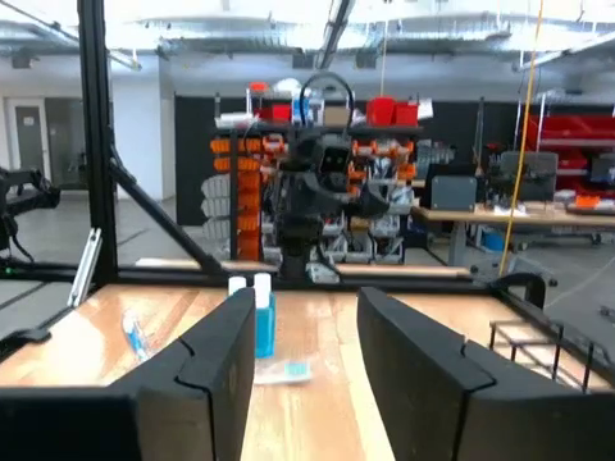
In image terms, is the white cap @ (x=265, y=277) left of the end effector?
yep
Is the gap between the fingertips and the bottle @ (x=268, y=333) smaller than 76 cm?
yep
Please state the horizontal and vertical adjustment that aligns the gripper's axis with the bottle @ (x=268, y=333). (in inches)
0.3 in to the left, then 9.6 in down
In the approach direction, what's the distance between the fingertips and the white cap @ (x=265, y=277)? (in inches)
15.6 in
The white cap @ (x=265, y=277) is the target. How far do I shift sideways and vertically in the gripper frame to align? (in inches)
0.5 in to the left, then 7.5 in down
